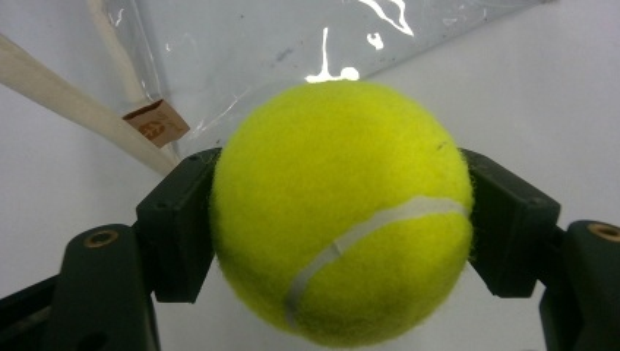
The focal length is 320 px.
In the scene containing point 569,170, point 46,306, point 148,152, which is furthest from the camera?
point 569,170

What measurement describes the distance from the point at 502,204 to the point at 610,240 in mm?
20

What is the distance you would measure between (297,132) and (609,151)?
0.190 meters

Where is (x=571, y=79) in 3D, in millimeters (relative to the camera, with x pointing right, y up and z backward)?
(147, 54, -177)

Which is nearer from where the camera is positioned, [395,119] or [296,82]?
[395,119]

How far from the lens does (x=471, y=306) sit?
0.531ft

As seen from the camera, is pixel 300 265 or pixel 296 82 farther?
pixel 296 82

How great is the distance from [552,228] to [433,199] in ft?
0.092

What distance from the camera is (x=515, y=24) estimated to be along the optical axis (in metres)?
0.185

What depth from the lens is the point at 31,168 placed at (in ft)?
0.621

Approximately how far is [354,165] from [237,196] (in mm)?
27

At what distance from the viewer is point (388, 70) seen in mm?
185

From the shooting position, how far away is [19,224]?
0.605ft

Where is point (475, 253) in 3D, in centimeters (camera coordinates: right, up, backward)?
(4.5, -2.1, -8.5)

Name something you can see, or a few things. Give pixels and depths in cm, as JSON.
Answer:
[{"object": "fuzzy yellow-green tennis ball", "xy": [339, 212], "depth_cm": 6.5}]

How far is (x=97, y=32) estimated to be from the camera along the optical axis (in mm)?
200

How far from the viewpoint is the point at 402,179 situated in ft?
0.220

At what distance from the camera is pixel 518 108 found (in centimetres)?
17.7
